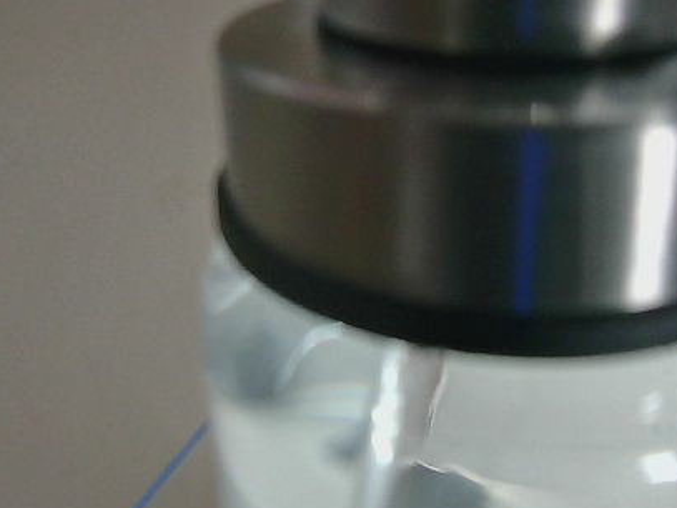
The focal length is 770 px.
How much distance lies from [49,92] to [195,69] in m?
0.137

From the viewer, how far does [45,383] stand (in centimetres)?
36.3

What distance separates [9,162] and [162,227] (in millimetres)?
142

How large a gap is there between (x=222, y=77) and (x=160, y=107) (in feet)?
0.156

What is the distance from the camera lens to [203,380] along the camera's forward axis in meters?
0.552

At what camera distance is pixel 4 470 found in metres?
0.346

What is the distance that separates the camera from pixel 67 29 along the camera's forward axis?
1.068ft

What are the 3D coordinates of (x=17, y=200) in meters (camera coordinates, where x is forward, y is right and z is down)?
(0.318, -0.129, -0.022)

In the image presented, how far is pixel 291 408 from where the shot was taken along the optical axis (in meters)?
0.291

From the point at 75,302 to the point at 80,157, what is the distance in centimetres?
7.0

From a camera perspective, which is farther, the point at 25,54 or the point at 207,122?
the point at 207,122

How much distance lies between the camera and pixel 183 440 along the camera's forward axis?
0.540 metres

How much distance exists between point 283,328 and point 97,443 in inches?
6.26

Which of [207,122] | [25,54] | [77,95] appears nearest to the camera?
[25,54]

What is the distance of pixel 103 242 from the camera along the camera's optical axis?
15.29 inches

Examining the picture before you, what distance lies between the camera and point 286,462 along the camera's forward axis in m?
0.280

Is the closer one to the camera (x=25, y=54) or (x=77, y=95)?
(x=25, y=54)

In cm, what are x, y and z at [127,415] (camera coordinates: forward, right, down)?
(44.9, -11.8, 9.0)

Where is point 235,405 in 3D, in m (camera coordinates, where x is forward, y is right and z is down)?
(0.311, -0.040, 0.059)

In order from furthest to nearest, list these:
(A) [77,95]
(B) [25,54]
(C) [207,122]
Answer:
(C) [207,122]
(A) [77,95]
(B) [25,54]

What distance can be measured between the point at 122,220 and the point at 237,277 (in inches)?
3.15

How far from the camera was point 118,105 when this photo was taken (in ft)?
1.236
